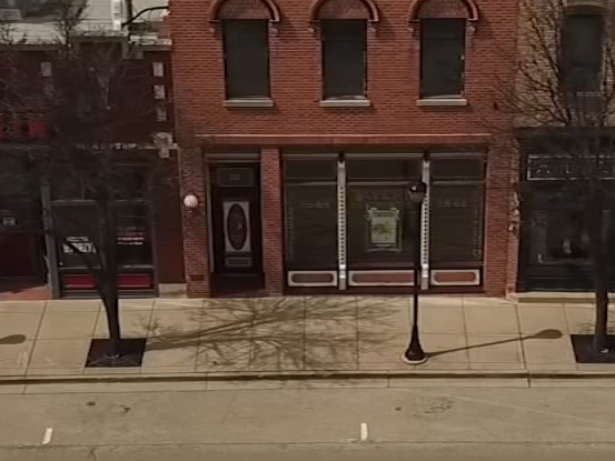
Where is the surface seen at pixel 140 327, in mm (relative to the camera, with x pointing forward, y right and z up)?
(34718, -3610, -2099)

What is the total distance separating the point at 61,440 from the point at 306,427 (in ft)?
15.4

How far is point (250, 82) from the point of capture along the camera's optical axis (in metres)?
33.5

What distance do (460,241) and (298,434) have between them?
6.89 m

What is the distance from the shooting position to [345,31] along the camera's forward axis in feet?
108

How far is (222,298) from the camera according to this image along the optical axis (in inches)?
1412

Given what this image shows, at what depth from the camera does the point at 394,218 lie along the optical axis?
35.1 meters

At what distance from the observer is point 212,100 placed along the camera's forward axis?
3351cm

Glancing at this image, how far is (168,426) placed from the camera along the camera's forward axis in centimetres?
3115

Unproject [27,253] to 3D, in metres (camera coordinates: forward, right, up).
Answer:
(36.22, -6.30, -0.52)

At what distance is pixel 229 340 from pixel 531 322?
656 centimetres

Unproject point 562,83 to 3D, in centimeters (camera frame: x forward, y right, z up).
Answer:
(3101, 502, 290)

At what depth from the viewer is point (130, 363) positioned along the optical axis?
109 ft

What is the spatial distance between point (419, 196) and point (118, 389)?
734 cm

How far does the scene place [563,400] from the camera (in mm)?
31594

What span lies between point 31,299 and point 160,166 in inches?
177

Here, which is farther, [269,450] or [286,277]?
[286,277]

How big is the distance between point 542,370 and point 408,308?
391 cm

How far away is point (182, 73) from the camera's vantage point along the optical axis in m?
33.3
